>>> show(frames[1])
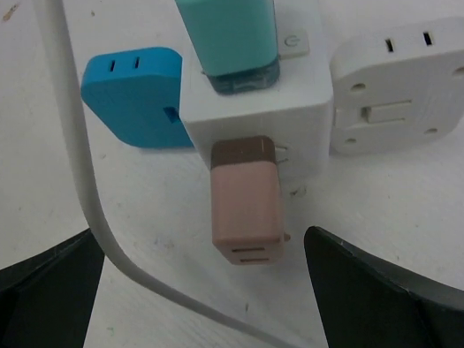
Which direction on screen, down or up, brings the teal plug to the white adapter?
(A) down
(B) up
A
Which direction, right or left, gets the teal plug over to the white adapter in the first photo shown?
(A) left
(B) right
B
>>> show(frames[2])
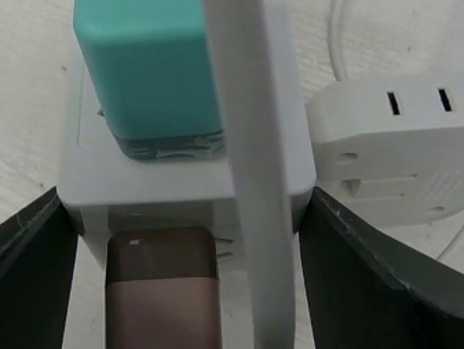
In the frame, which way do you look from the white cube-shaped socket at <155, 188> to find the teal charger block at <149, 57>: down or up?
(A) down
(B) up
B
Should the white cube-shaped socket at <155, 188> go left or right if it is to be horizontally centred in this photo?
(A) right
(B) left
A
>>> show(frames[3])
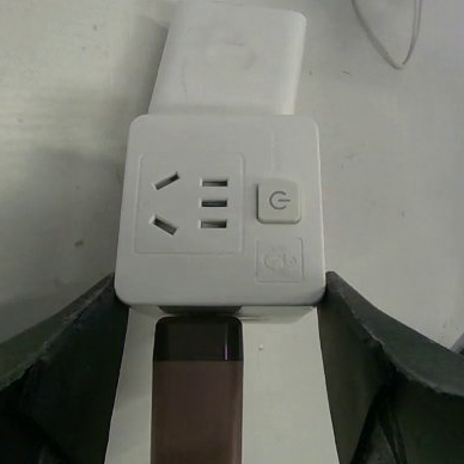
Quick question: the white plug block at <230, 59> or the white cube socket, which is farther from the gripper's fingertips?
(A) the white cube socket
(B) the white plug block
B
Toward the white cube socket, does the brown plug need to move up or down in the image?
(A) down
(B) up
B
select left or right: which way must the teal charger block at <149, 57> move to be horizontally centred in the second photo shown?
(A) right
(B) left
A
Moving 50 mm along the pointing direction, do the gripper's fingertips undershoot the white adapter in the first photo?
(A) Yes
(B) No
B
